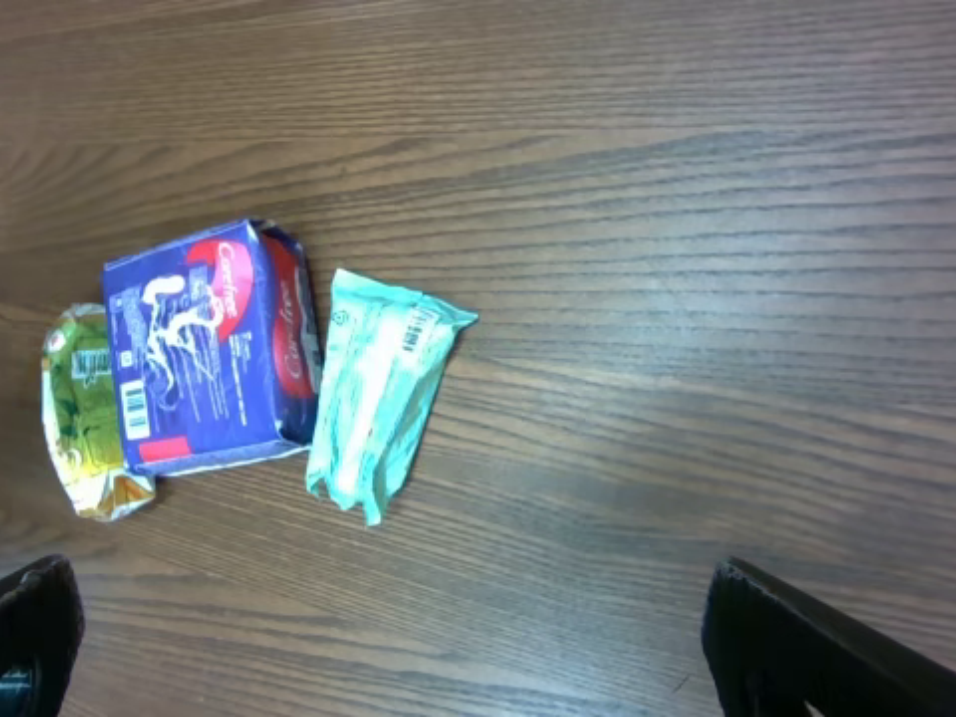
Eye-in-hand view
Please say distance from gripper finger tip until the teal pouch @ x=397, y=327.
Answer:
Something like 10.1in.
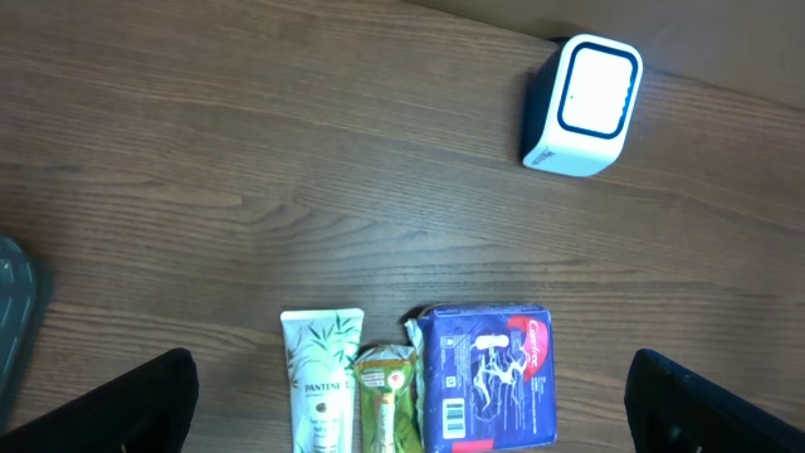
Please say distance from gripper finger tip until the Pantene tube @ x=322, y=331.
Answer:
Something like 11.8in.
